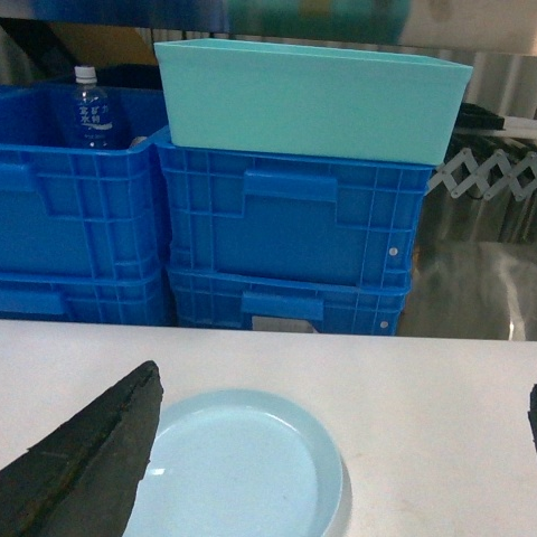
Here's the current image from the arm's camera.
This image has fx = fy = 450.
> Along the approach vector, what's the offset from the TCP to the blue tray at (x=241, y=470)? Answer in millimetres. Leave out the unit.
166
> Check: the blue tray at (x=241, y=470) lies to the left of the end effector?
yes
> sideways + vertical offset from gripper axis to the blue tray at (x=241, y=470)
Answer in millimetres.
left by 64; down by 258
